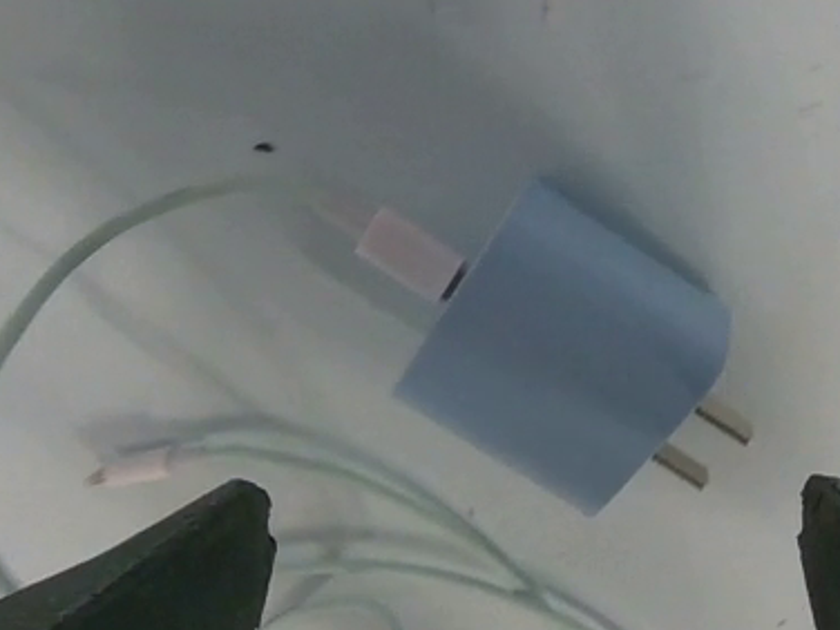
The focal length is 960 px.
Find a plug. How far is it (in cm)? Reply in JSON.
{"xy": [566, 369], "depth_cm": 15.9}
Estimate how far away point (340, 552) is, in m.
0.22
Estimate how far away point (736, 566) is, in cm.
20.5
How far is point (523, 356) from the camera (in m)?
0.16
